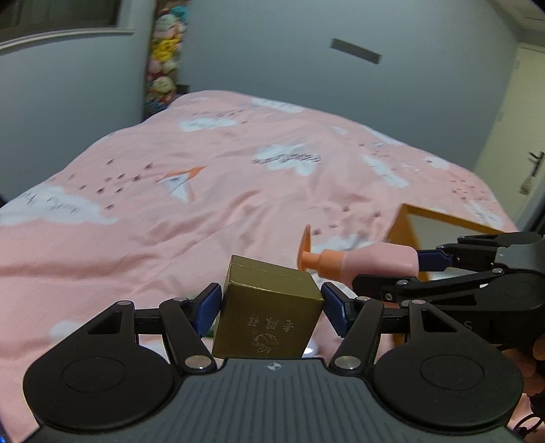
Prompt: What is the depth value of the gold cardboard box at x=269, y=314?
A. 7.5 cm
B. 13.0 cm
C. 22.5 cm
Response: B.

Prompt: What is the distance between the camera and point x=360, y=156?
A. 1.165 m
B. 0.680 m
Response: B.

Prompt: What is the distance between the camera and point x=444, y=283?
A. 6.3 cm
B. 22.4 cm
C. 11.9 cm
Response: C.

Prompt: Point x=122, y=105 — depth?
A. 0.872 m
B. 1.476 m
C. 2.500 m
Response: B.

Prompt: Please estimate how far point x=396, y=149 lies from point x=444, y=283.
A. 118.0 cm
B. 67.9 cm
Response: A.

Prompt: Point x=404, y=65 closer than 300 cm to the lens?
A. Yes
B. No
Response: A.

